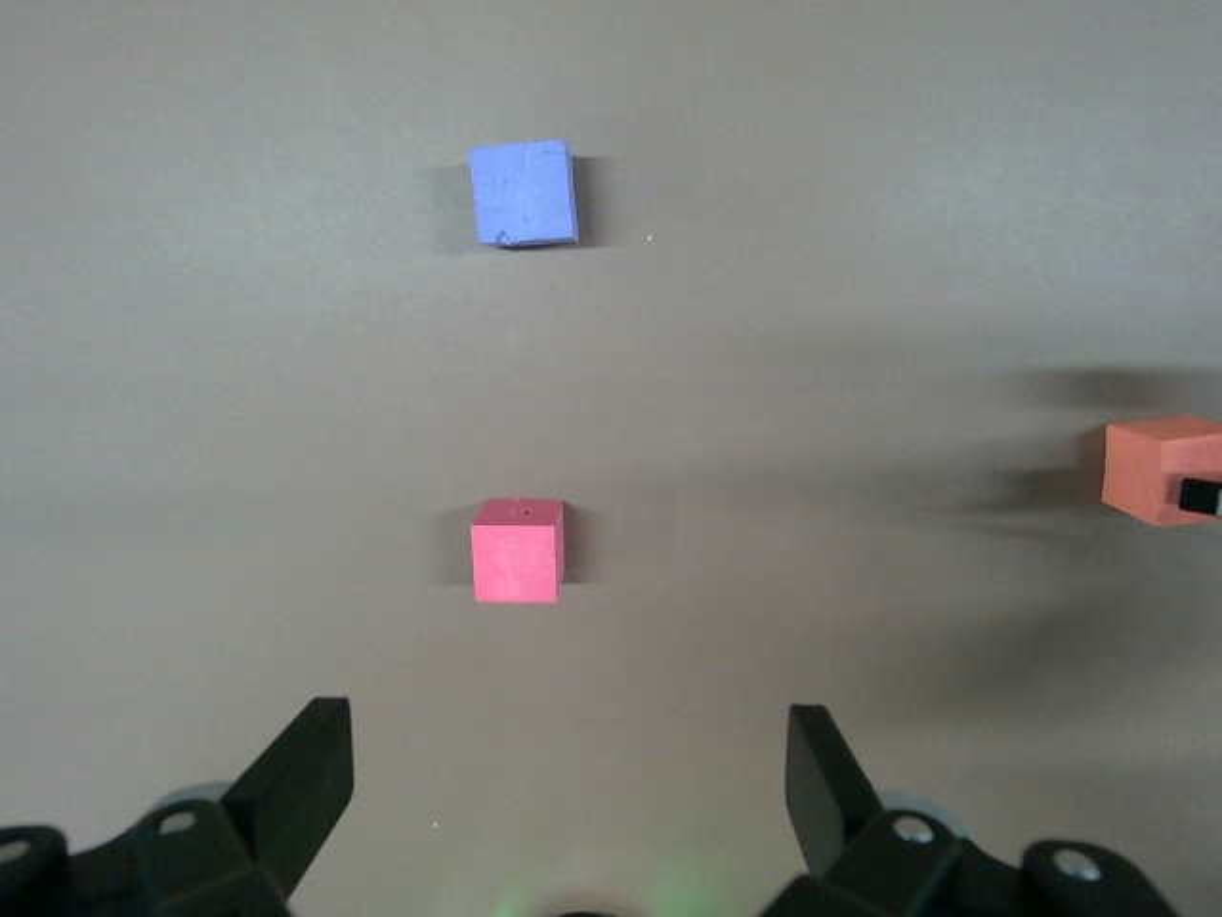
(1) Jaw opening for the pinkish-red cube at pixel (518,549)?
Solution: 6.7 cm.
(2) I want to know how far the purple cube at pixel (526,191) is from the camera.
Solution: 46.4 cm.
